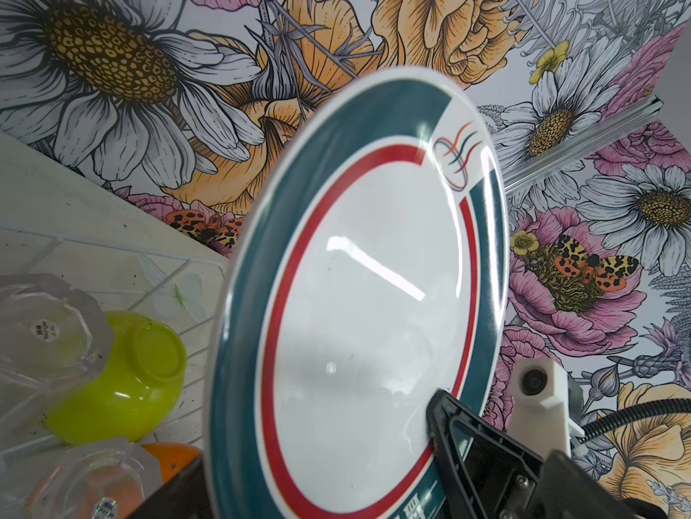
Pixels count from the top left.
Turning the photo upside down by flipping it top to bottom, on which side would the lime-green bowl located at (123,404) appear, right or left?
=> Left
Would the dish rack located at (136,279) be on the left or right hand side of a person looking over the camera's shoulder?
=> Left
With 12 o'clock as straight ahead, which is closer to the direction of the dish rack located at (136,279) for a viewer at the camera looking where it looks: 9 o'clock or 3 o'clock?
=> 9 o'clock
